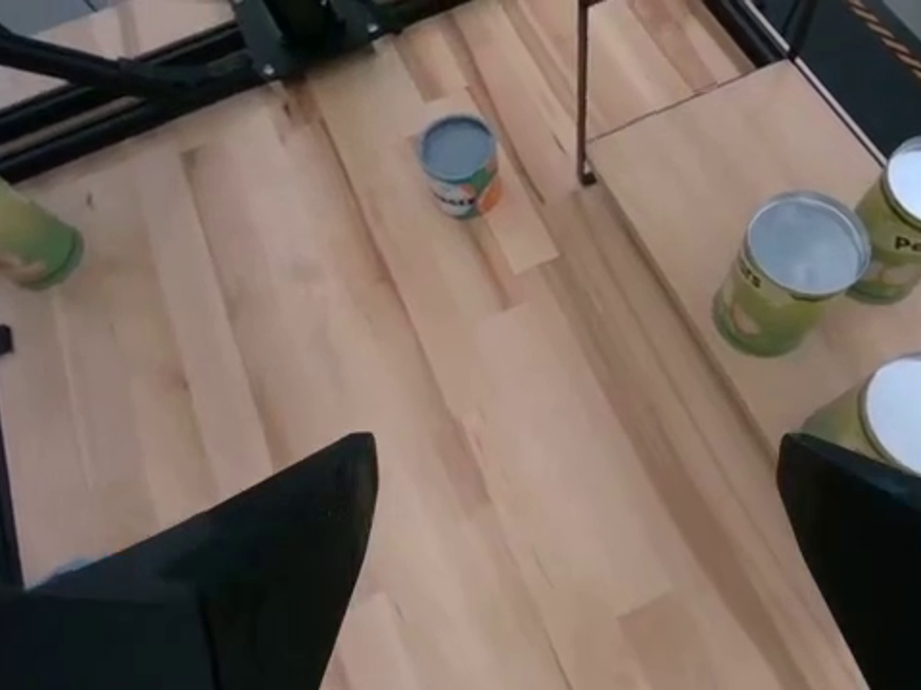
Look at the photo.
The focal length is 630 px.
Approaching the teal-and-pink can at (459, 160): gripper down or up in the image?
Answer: Up.
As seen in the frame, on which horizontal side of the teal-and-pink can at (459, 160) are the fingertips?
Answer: Right.
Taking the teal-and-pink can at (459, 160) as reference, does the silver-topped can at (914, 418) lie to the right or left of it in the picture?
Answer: Right.
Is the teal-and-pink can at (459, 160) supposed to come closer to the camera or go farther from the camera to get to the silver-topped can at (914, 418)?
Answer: Closer.
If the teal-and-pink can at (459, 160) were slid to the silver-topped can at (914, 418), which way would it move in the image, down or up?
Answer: Down.
